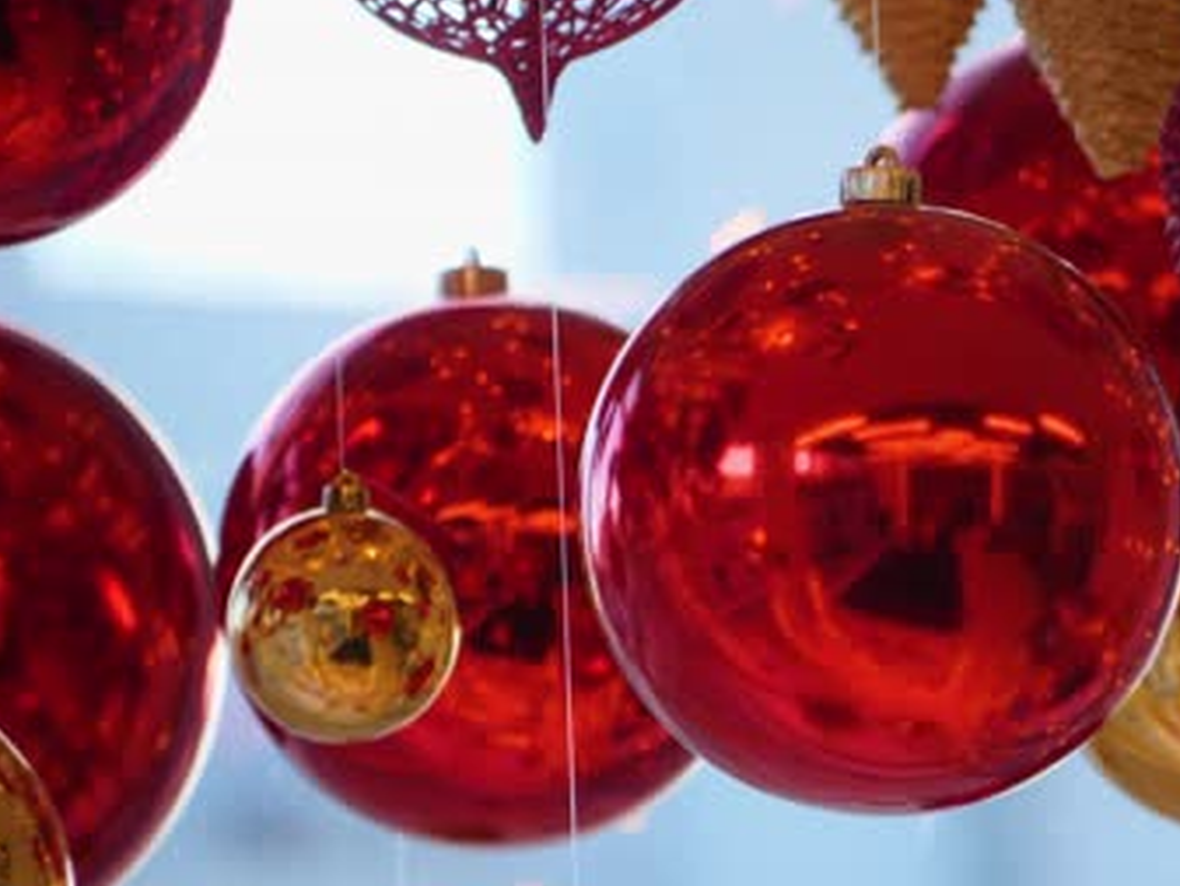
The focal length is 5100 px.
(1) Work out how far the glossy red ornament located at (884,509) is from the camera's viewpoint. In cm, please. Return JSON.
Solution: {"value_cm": 112.3}
